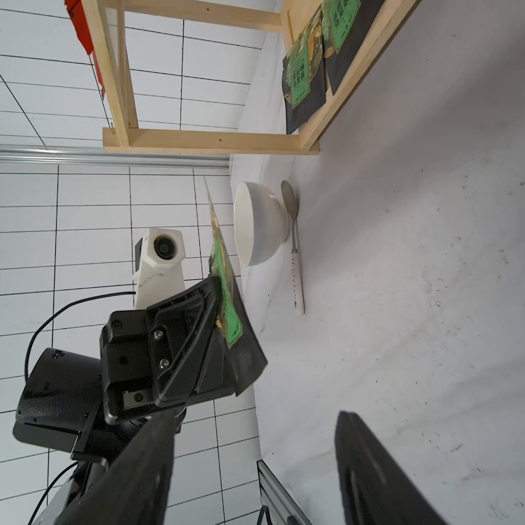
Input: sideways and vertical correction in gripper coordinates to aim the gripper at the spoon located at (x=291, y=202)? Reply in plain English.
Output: To center the spoon located at (x=291, y=202) on the tool axis, the gripper moves 4.8 cm right and 3.4 cm down.
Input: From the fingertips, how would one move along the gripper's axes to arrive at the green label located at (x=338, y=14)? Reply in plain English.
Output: The move is 7.0 cm right, 15.0 cm up and 25.6 cm forward.
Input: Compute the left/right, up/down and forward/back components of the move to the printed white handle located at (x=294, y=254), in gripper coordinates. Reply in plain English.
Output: Measured from the fingertips in the gripper's own frame, the printed white handle located at (x=294, y=254) lies 5.2 cm right, 9.3 cm down and 31.6 cm forward.
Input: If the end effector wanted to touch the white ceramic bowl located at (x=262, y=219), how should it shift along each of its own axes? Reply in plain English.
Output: In the end effector's own frame, reaching the white ceramic bowl located at (x=262, y=219) takes a move of 0.6 cm right, 4.7 cm down and 32.1 cm forward.
